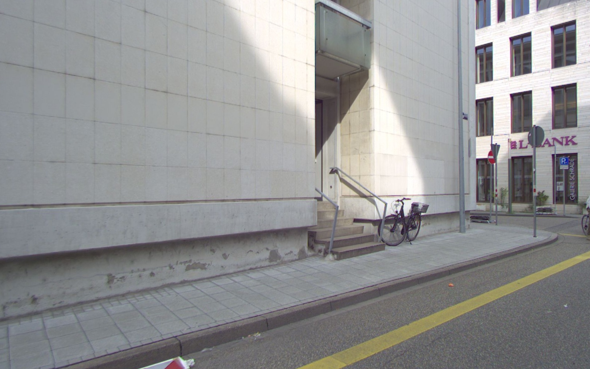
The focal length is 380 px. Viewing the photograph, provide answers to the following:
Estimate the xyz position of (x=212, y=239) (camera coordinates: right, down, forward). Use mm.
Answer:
(-1292, 831, 5953)

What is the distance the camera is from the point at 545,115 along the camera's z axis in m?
22.8

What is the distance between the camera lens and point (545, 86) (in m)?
22.8

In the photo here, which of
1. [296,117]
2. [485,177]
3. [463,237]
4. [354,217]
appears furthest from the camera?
[485,177]

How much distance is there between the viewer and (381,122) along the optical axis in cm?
886

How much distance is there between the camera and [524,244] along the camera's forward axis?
914cm

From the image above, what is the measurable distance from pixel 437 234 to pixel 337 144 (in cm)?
392

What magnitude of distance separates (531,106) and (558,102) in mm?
5687

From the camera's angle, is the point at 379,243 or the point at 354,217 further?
the point at 354,217

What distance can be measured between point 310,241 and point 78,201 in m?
4.38

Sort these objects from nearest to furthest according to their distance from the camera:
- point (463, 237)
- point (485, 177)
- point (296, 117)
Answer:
point (296, 117), point (463, 237), point (485, 177)

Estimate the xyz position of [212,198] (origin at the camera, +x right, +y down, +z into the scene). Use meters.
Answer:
(-1.26, 0.21, 5.86)

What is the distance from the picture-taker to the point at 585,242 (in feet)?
32.3

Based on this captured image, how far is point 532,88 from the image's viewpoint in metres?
23.4

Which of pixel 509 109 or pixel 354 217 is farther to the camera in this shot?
pixel 509 109

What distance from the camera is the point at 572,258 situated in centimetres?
762

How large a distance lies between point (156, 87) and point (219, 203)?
1851mm

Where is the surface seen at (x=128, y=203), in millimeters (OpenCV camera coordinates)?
(-2181, 242, 5050)

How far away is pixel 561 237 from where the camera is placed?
10946 millimetres

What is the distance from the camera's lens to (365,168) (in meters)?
8.94

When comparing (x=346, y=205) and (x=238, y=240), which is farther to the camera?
(x=346, y=205)

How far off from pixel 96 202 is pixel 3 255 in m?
1.04

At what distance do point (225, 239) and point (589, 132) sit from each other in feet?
78.7
